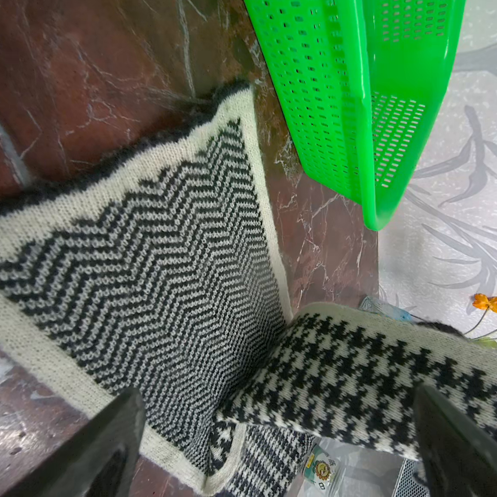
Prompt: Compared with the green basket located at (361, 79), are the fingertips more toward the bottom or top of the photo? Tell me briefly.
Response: The fingertips are nearer the bottom of the photo than the green basket located at (361, 79).

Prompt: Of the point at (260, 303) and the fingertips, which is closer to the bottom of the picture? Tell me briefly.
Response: The fingertips are closer to the bottom edge than the point at (260, 303).

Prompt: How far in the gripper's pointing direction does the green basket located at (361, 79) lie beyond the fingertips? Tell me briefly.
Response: Around 115 mm to go.

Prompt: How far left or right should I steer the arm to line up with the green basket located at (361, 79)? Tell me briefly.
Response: Estimate: 46 mm right.

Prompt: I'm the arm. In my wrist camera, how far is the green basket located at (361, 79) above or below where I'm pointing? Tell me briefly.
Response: 89 mm up in the tool frame.

